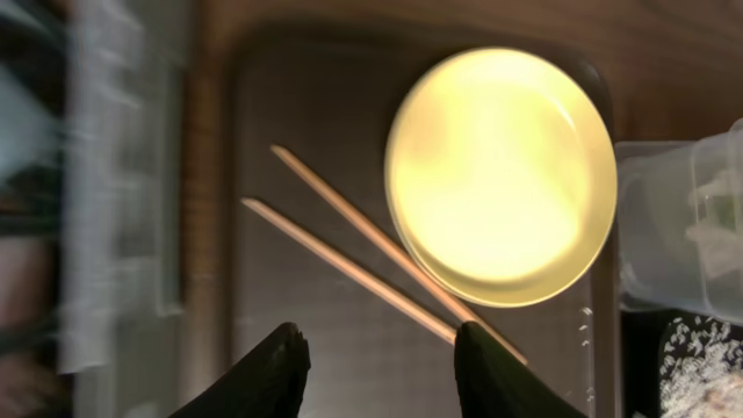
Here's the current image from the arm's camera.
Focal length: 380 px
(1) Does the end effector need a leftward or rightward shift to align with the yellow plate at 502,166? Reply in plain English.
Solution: My answer: right.
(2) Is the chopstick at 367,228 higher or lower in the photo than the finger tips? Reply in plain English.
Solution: In the photo, the chopstick at 367,228 appears higher than the finger tips.
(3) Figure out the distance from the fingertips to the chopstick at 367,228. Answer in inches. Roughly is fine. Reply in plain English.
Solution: approx 7 inches
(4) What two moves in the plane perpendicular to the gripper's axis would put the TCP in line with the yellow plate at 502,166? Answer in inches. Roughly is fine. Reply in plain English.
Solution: The gripper should go 4 inches right and 1 inch down.
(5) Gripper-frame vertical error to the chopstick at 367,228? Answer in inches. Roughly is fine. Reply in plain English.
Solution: The gripper's vertical error to the chopstick at 367,228, expressed in its own frame, is 2 inches down.
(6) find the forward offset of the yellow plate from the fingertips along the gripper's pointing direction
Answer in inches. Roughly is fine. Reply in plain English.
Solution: Approx. 8 inches.
